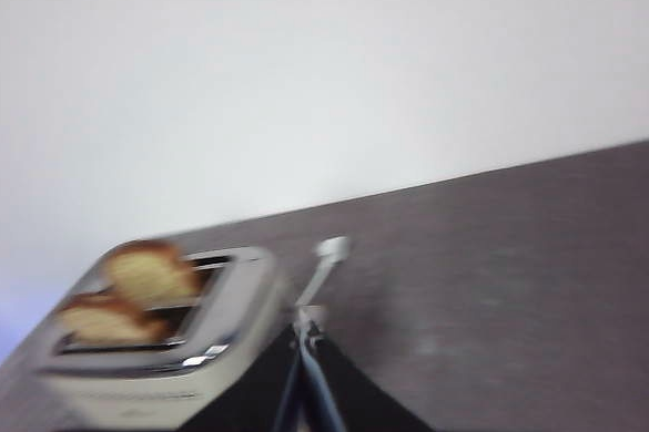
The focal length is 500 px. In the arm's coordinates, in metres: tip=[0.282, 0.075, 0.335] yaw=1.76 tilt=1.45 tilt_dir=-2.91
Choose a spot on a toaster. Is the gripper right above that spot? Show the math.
Toaster: pixel (146, 384)
Spot straight below the gripper: below the image
Error right in the image ≈ -0.192 m
Error up in the image ≈ 0.199 m
Image right, in the arm's axes = (cos(yaw), sin(yaw)) = (cos(1.76), sin(1.76)) = (-0.188, 0.982)
Image up, in the arm's axes = (-sin(yaw), cos(yaw)) = (-0.982, -0.188)
Move = error right × image right + error up × image up = -0.192 × (-0.188, 0.982) + 0.199 × (-0.982, -0.188) = (-0.159, -0.226) m
Target = tip + move = (0.282, 0.075) + (-0.159, -0.226) = (0.123, -0.151) m
Length of the move = √((-0.159)² + (-0.226)²) = 0.276 m
Lined up (within 0.02 m)? 0.276 ≥ 0.02, so no
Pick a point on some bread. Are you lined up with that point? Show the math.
Bread: pixel (146, 273)
Spot straight below the gripper: below the image
Error right in the image ≈ -0.203 m
Error up in the image ≈ 0.311 m
Image right, in the arm's axes = (cos(yaw), sin(yaw)) = (cos(1.76), sin(1.76)) = (-0.188, 0.982)
Image up, in the arm's axes = (-sin(yaw), cos(yaw)) = (-0.982, -0.188)
Move = error right × image right + error up × image up = -0.203 × (-0.188, 0.982) + 0.311 × (-0.982, -0.188) = (-0.267, -0.258) m
Target = tip + move = (0.282, 0.075) + (-0.267, -0.258) = (0.015, -0.183) m
Length of the move = √((-0.267)² + (-0.258)²) = 0.371 m
Lined up (within 0.02 m)? 0.371 ≥ 0.02, so no
